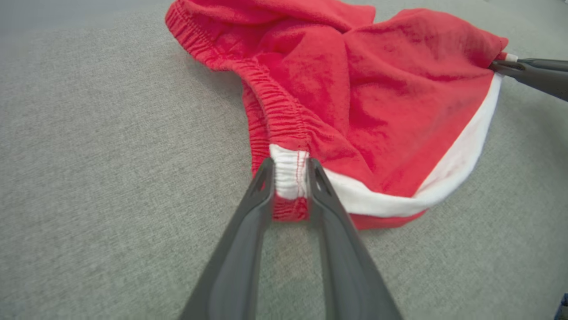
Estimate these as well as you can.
Could you estimate how far the spot at x=98, y=234 is from the camera in inches? Roughly is fine. Approximately 4 in
Estimate the camera's range to the garment at x=377, y=88. Report lengths in inches. Roughly is fine. Approximately 6 in
Check whether the distance from the camera to the spot at x=349, y=160 exceeds 2.7 in. Yes or no? Yes
